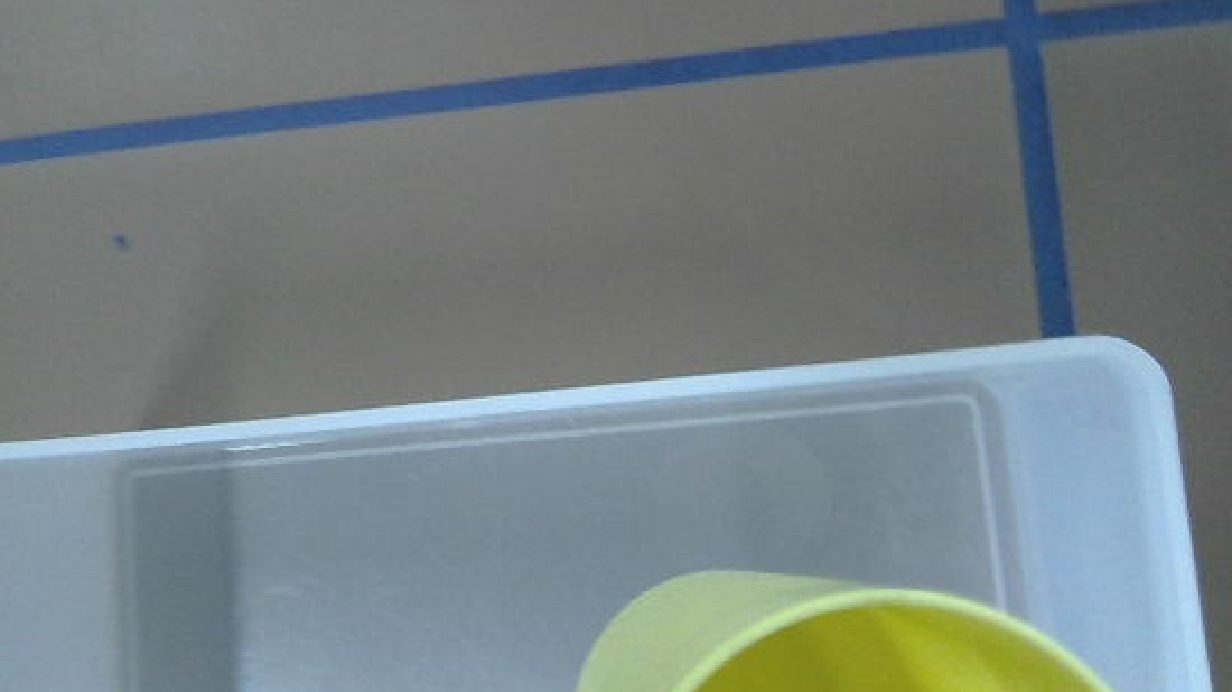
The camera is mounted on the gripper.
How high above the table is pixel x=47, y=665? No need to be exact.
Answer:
0 millimeters
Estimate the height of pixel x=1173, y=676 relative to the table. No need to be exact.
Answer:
93 millimeters
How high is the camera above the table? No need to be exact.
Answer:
353 millimeters
